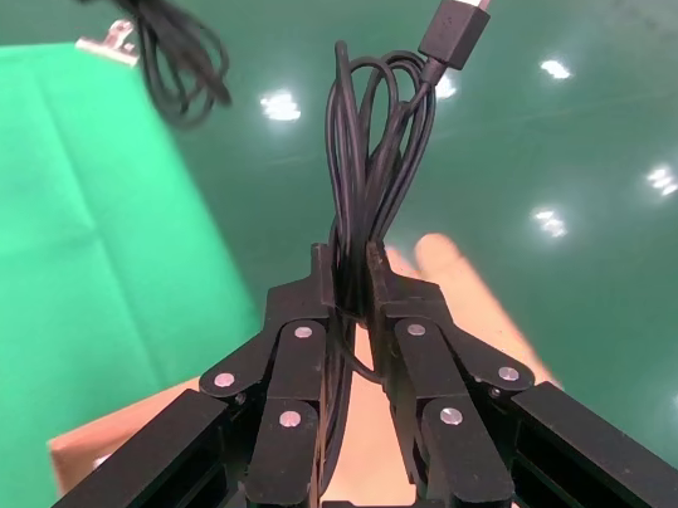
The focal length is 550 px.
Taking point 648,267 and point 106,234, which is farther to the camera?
point 648,267

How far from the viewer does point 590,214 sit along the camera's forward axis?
2.391 ft

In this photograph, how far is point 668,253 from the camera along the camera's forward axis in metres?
0.735

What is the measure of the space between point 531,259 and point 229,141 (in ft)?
1.277

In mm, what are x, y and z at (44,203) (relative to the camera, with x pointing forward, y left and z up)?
(540, 298, 52)

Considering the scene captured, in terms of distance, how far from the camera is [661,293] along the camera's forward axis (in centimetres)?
68.7

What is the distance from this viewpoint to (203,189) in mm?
617

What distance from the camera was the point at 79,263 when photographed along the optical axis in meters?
0.517

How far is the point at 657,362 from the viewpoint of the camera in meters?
0.623

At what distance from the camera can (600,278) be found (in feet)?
2.191

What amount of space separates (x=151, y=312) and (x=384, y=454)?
0.815ft

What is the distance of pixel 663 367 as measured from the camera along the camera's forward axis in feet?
2.038

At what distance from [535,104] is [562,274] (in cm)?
30.6

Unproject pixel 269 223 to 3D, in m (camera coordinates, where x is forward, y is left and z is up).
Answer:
(0.623, 0.079, 0.035)

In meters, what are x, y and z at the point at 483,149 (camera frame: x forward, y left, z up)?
(0.736, -0.191, 0.139)

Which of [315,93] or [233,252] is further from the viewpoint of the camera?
[315,93]

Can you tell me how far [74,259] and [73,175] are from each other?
0.354 ft

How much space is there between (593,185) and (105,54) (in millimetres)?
671

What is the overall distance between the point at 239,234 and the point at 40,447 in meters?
0.280

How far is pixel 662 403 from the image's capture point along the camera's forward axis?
1.942 feet
